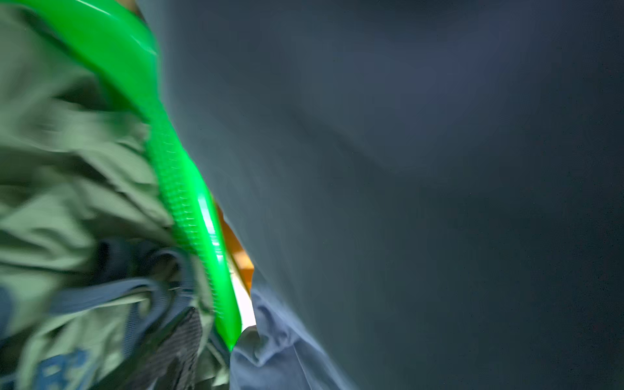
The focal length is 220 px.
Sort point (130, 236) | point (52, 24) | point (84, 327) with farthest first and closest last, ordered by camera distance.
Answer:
point (130, 236)
point (84, 327)
point (52, 24)

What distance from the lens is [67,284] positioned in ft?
0.578

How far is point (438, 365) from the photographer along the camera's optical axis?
3.35 inches

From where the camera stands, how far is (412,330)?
0.092m

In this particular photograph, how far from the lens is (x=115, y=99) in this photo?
0.681 ft

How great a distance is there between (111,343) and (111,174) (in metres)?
0.135

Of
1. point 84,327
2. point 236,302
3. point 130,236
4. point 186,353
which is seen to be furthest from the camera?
point 236,302

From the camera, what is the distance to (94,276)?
191 millimetres

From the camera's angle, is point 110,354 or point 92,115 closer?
point 92,115

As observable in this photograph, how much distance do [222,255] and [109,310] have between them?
97 mm

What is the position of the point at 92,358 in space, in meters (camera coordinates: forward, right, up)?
(0.171, -0.170, -0.122)

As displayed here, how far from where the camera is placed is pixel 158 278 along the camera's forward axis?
0.224 meters

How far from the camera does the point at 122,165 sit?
0.197 metres

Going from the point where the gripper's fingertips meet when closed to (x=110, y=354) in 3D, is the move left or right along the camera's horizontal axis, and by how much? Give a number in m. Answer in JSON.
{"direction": "left", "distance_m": 0.164}

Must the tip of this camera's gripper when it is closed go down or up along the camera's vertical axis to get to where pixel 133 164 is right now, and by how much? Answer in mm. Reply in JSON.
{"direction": "up", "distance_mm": 75}

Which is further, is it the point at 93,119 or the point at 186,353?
the point at 93,119

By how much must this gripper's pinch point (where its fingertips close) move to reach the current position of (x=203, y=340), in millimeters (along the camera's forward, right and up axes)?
(133, -110, -94)

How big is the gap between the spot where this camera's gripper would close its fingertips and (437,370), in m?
0.053

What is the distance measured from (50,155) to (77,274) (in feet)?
0.311

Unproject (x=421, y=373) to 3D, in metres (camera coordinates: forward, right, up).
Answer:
(0.086, 0.044, -0.066)

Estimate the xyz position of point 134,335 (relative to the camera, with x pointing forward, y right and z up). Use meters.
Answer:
(0.187, -0.149, -0.115)

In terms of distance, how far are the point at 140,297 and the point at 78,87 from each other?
164mm

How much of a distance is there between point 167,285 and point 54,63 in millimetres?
181

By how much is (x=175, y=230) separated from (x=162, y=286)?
0.216 ft

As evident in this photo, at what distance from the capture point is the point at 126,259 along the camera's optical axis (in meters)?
0.199

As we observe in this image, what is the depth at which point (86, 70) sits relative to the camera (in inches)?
6.89

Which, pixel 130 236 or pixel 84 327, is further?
pixel 130 236
